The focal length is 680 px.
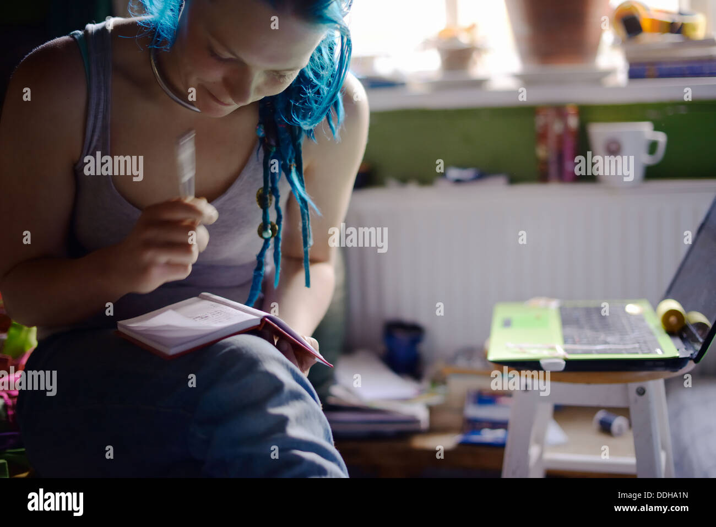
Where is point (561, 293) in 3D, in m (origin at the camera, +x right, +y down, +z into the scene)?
(0.50, 0.07, 1.66)

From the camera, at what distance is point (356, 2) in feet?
2.26

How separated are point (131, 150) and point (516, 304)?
76cm

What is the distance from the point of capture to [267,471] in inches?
22.2

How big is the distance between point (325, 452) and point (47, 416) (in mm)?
266

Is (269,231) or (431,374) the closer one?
(269,231)

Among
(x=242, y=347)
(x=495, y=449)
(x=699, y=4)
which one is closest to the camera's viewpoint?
(x=242, y=347)

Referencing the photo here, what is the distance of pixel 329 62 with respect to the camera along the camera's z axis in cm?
77

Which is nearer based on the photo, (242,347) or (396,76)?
(242,347)

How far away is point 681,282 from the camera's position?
1.08 meters

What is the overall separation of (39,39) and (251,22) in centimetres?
63

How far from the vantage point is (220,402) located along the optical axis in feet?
1.90

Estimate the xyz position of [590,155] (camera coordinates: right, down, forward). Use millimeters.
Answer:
(559, -260, 1626)

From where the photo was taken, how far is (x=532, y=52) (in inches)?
61.6

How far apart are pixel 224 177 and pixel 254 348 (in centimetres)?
26

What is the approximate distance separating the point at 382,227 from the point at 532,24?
1.94 ft

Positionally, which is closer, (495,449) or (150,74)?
(150,74)

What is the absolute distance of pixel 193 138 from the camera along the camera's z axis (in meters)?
0.76

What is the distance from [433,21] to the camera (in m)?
1.80

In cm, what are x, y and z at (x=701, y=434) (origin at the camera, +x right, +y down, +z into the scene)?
(59, 30, 117)

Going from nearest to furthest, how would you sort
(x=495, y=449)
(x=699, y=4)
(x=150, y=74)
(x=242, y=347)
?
1. (x=242, y=347)
2. (x=150, y=74)
3. (x=495, y=449)
4. (x=699, y=4)

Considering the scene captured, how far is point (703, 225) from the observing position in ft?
3.61
